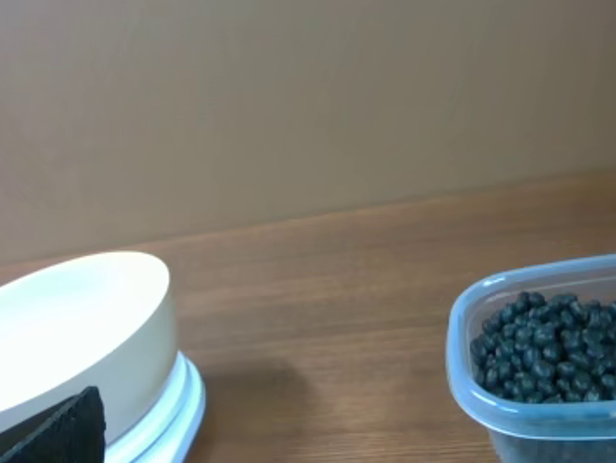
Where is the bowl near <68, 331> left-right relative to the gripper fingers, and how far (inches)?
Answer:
left 8.9
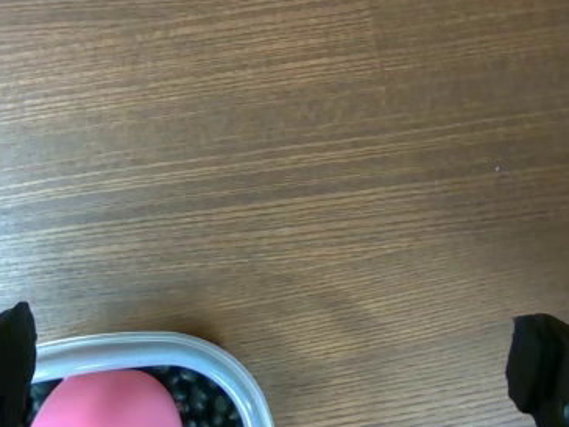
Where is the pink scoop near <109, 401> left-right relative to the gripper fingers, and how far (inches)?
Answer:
left 2.7
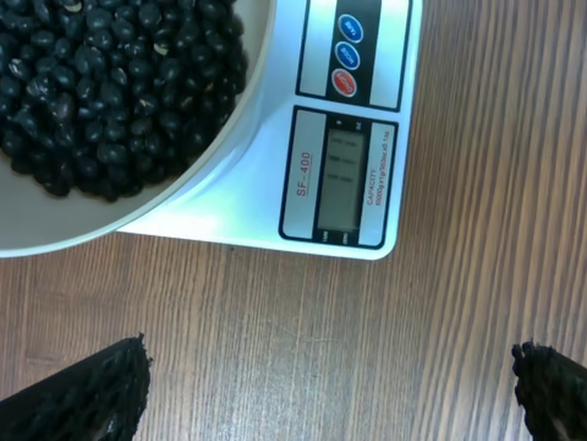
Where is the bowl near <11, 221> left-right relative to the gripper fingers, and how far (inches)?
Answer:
left 4.8
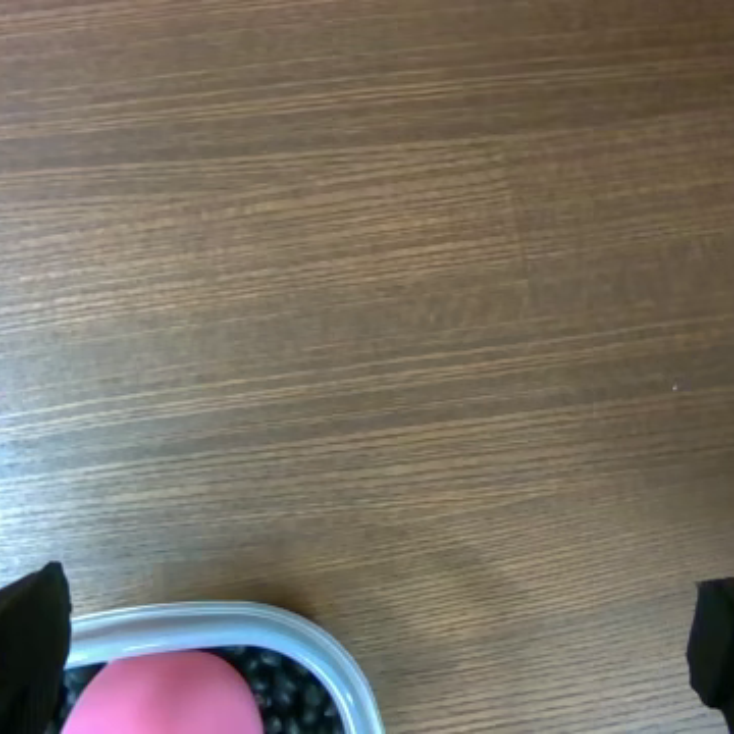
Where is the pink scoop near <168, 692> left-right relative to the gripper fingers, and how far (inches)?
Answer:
left 2.7
